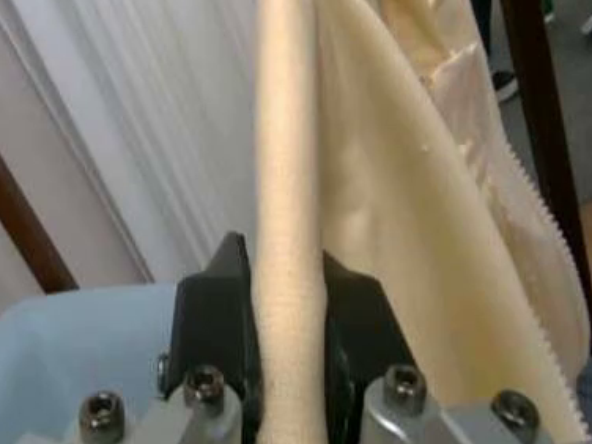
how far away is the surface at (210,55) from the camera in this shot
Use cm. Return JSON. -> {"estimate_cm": 105.3}
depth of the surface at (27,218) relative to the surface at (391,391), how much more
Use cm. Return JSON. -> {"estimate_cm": 61.0}
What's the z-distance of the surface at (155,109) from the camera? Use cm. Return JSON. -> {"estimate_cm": 106.7}
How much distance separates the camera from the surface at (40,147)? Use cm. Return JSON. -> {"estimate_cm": 97.5}
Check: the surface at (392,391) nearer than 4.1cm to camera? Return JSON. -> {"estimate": false}
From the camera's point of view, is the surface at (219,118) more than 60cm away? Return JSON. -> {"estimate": true}
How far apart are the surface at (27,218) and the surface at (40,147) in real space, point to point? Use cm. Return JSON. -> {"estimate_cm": 31.6}
